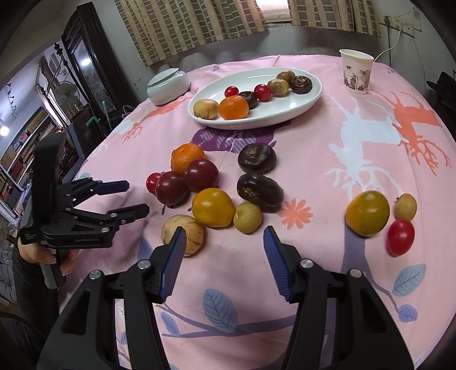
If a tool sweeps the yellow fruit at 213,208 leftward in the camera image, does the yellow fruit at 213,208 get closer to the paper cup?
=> no
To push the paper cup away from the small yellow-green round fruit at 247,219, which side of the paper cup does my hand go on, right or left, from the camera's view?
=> left
